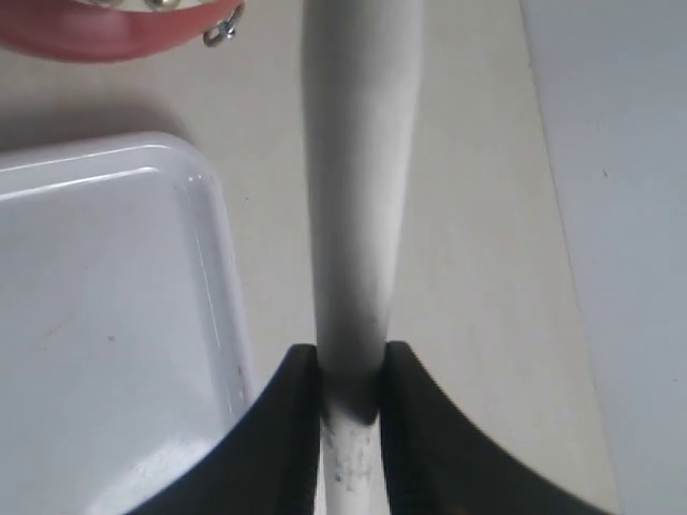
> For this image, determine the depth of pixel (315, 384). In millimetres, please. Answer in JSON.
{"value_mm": 100}
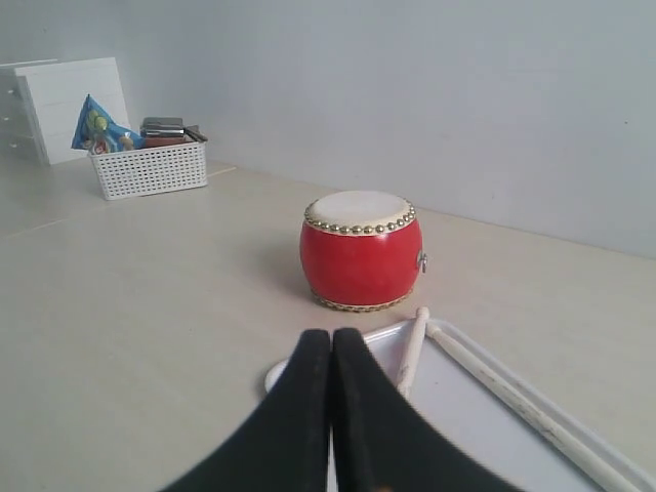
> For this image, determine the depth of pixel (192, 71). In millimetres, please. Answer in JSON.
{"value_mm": 1155}
